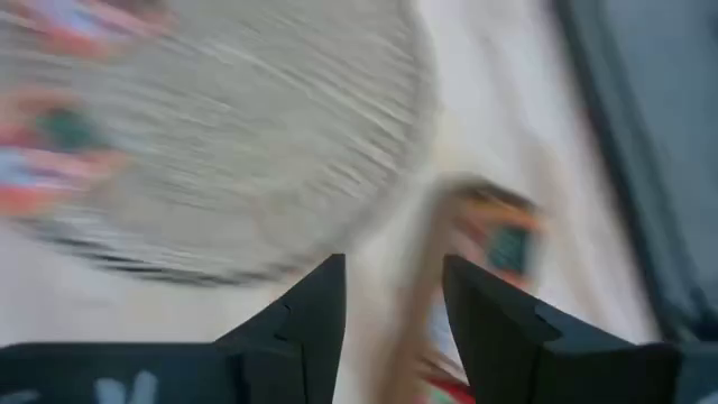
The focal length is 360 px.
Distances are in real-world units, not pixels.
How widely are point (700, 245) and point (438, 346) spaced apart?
42.6cm

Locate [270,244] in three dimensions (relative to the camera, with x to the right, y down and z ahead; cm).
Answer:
(-7.2, 3.2, 29.3)

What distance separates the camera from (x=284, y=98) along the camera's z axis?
0.31m

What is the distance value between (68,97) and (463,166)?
1.089 feet

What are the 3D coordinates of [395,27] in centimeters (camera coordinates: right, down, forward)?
(3.4, -17.2, 35.5)

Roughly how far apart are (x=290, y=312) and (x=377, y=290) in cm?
26.3

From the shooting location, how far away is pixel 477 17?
1.299ft

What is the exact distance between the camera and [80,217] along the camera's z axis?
25.2 cm

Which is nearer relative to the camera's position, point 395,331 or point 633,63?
point 395,331

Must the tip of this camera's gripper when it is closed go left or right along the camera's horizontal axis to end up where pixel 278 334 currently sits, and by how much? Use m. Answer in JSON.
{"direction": "left", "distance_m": 0.024}

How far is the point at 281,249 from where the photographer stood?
0.969ft

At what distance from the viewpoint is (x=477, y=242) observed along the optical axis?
0.30 meters

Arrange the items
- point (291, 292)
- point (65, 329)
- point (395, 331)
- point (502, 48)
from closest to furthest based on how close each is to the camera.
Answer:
point (291, 292) → point (65, 329) → point (395, 331) → point (502, 48)

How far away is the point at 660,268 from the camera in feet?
1.40

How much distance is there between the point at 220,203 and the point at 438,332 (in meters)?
0.20

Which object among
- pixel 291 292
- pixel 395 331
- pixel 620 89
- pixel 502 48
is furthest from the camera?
pixel 620 89

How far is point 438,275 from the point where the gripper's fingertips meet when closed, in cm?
19.2

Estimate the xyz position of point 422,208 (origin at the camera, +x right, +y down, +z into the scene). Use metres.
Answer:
(0.059, 0.004, 0.349)

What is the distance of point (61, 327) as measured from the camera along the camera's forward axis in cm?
24.5

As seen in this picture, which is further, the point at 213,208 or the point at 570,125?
the point at 570,125

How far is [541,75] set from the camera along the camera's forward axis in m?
0.42

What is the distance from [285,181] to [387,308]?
5.61 inches

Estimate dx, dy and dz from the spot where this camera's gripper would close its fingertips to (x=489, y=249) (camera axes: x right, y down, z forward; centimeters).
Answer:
(9.5, 1.9, 18.9)

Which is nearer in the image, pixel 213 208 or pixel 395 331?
pixel 213 208

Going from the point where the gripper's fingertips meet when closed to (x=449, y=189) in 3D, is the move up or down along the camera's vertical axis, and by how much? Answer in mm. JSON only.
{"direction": "up", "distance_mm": 31}

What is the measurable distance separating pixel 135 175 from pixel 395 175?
0.21 metres

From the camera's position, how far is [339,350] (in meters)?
0.09
